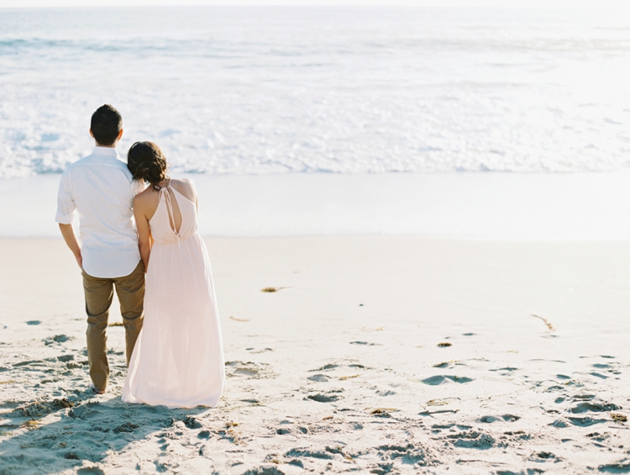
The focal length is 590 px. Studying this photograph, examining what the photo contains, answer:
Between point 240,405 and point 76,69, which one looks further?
point 76,69

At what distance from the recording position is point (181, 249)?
3207 mm

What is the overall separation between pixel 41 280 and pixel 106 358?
260 cm

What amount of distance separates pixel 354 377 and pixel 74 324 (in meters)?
2.33

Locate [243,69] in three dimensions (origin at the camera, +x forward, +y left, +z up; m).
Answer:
(21.03, 2.58, 6.02)

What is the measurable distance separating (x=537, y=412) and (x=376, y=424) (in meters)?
0.83

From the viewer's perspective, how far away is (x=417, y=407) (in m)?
3.13

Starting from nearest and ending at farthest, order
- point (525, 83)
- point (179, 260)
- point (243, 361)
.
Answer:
point (179, 260)
point (243, 361)
point (525, 83)

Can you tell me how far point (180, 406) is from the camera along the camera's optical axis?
10.6 feet

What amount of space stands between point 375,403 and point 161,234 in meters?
1.48

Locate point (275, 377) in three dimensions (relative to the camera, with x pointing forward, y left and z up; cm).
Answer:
(369, 25, -88)

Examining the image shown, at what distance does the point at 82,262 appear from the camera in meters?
3.22

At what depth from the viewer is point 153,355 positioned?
3271 mm

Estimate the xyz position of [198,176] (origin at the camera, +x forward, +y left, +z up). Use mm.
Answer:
(10023, 1988, 1048)

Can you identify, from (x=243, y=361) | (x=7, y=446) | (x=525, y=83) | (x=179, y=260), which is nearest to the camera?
(x=7, y=446)

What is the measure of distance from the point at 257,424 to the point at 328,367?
90 centimetres

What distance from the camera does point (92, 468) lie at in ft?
8.19

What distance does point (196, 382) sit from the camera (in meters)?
3.28

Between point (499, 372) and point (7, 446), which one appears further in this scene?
point (499, 372)

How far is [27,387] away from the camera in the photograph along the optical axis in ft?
11.2

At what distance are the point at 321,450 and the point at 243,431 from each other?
45cm

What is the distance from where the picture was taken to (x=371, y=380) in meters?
3.56

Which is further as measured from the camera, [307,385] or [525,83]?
[525,83]
